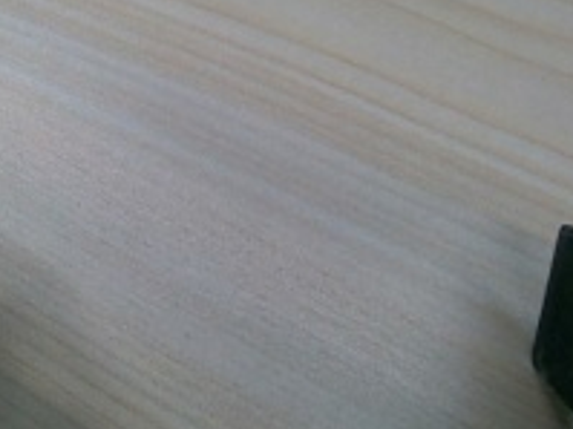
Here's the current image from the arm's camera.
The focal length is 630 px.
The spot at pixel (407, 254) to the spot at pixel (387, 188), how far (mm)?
13

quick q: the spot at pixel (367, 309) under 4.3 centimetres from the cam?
No.

